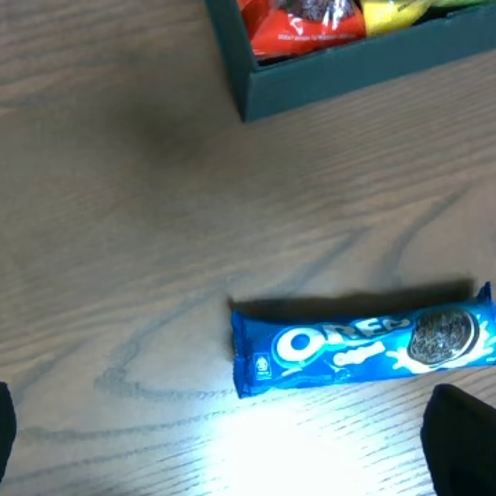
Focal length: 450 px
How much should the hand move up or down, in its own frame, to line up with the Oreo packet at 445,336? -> 9.7 cm down
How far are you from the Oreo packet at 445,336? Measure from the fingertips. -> 22.9 cm
